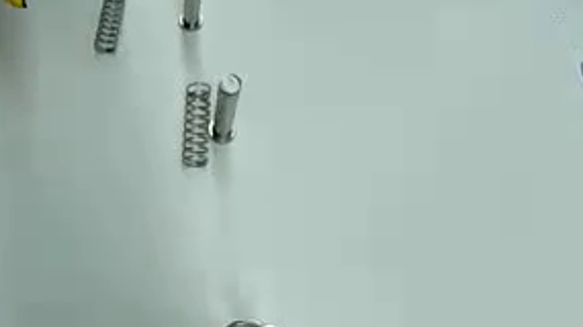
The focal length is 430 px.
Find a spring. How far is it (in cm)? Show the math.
Pixel: (195, 139)
Edges: (196, 82), (196, 166)
Size in the image = 166 - 82 = 84 px
Real size ~ 5.4 cm
Depth = focal length * real size / size in the image = 430 * 5.4 / 84 = 27.6 cm
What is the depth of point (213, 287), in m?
0.23
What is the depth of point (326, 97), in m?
0.29
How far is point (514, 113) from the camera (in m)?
0.31
